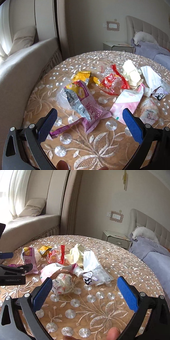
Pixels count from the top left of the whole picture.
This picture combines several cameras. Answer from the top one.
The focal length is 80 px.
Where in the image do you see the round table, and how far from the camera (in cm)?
(102, 150), 10.7 cm

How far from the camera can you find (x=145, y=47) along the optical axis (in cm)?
89.2

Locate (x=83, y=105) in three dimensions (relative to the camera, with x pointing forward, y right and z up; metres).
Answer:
(0.130, -0.003, -0.034)

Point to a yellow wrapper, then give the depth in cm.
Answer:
(82,76), 24.0 cm

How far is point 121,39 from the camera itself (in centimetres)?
132.1

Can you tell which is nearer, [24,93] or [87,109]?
[87,109]

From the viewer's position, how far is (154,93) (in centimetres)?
15.7

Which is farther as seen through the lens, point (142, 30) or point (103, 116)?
point (142, 30)

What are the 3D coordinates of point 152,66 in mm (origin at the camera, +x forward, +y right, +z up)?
(333, 389, 111)

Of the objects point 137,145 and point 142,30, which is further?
point 142,30

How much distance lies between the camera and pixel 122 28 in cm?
117.7

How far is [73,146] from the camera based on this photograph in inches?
4.62

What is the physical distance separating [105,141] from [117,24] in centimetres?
171.8

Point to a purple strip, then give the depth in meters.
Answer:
(65, 128), 0.121 meters

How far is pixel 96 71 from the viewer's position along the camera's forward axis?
0.31 metres

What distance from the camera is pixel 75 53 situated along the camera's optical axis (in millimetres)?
1401

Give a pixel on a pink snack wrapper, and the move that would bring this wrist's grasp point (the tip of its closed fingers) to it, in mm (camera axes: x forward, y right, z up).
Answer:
(88, 104), offset (13, 0, 3)

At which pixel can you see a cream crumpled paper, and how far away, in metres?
(131, 73), 0.209 metres

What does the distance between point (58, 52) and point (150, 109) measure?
2.965 ft

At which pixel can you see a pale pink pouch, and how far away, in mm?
[126,103], 151 mm

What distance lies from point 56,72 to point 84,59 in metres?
0.17

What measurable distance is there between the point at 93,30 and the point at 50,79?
4.366 feet

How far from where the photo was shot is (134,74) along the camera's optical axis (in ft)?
0.67
